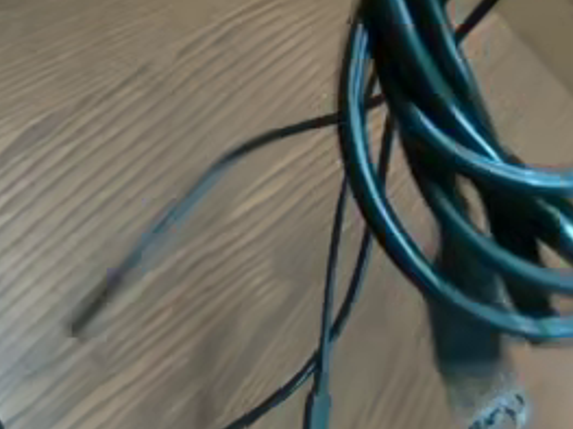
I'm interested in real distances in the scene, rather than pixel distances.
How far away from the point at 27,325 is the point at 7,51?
0.19 metres

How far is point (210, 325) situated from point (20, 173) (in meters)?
0.15

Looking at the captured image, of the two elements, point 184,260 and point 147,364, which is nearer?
point 147,364

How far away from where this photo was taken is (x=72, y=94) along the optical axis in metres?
0.47

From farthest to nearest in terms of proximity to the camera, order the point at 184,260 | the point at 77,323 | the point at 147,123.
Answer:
the point at 147,123, the point at 184,260, the point at 77,323

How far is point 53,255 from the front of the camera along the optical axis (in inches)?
15.99

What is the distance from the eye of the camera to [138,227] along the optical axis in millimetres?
448

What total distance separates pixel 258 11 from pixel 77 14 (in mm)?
171

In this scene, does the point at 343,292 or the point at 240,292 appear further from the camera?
the point at 343,292

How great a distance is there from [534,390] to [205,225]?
0.31 meters

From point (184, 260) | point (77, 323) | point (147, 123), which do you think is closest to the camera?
point (77, 323)

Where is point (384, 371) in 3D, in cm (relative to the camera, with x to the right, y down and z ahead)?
(6.8, 11.1, 50.6)

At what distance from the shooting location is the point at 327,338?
19.11 inches

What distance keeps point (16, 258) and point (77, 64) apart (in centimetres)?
15.4

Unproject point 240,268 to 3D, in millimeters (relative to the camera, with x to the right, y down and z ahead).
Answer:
(-32, 37, 476)

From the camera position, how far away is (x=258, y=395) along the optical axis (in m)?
0.44

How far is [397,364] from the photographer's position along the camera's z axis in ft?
1.69

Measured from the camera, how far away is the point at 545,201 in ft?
0.39

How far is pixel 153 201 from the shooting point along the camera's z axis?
18.22 inches

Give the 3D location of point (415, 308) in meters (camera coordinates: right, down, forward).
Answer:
(0.098, 0.072, 0.552)

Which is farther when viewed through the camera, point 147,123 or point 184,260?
point 147,123

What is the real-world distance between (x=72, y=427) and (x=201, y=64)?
0.959ft

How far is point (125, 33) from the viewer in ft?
1.69
